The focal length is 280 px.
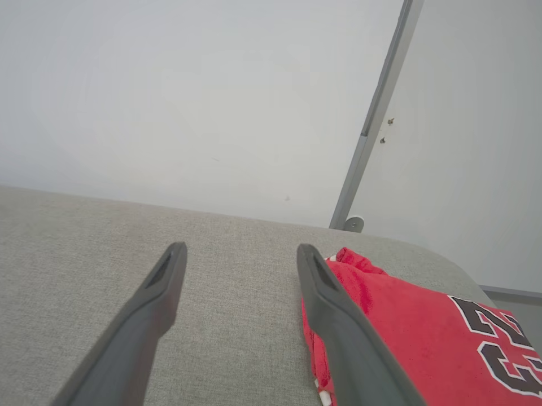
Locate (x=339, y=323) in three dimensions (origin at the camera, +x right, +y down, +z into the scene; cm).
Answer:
(1.8, 3.3, 7.9)

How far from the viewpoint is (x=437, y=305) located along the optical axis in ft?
0.918

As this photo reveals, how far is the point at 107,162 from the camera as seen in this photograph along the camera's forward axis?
516mm

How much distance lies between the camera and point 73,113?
1.538 feet

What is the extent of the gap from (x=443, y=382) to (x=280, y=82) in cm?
43.7

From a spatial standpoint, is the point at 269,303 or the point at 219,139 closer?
the point at 269,303

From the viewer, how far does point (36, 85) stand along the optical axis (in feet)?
1.447

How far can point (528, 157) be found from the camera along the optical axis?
65.8cm

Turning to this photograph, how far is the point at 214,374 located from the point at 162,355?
4.3cm

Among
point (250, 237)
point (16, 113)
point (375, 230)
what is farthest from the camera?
point (375, 230)

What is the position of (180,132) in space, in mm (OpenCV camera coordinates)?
(-166, -129, 500)

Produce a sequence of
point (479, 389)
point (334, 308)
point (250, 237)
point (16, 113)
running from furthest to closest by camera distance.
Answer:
point (16, 113) → point (250, 237) → point (479, 389) → point (334, 308)

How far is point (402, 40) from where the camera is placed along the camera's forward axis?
1.630 ft

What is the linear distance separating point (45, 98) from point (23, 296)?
40.7 centimetres

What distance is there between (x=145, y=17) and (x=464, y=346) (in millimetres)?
564

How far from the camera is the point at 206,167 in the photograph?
0.535 metres

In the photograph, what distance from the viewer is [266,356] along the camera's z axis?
0.744 feet

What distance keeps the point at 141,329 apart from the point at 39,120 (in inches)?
23.54

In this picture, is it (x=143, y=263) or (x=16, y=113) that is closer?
(x=143, y=263)

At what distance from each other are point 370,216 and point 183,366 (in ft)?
1.945

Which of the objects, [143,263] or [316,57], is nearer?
[143,263]

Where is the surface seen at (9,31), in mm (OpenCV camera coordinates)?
(-424, -283, 392)

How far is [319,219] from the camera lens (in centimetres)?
60.3
